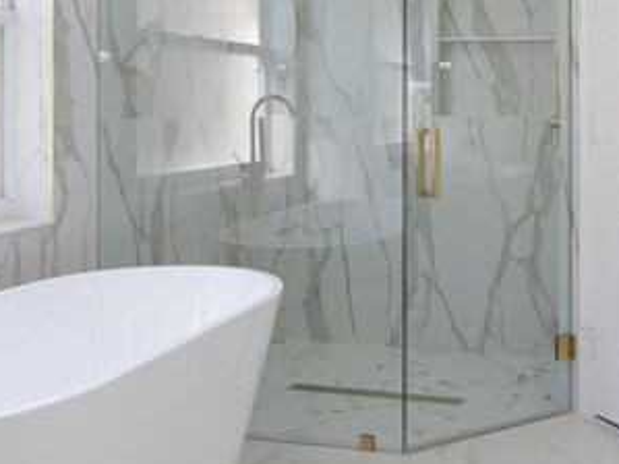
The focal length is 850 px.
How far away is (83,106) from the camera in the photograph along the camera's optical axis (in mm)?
3009

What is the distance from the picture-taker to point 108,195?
311 cm

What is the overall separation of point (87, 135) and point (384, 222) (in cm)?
111

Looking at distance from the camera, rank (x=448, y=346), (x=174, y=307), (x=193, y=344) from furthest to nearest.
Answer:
(x=448, y=346) → (x=174, y=307) → (x=193, y=344)

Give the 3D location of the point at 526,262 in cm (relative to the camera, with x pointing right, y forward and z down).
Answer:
(84, 323, 12)

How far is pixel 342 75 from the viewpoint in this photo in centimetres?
319

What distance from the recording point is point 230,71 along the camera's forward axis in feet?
10.6

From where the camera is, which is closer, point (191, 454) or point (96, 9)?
point (191, 454)

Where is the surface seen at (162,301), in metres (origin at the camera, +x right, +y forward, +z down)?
(-0.44, 2.68, 0.21)

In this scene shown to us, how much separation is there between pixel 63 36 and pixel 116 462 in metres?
1.64

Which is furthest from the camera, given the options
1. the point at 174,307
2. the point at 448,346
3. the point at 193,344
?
the point at 448,346

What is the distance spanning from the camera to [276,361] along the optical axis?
325 centimetres

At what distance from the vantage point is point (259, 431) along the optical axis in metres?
3.07

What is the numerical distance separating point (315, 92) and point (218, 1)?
50 centimetres

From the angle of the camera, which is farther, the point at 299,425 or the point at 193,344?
the point at 299,425

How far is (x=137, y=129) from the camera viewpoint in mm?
3169

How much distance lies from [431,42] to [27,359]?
175 cm

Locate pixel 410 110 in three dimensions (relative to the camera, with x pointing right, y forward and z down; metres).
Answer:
(0.37, 3.09, -0.45)

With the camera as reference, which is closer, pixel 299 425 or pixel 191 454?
pixel 191 454

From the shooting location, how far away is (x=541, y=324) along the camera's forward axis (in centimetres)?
323

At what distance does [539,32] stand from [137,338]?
1.80 metres

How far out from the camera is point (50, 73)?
2.88 meters

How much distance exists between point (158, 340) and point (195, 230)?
70 cm
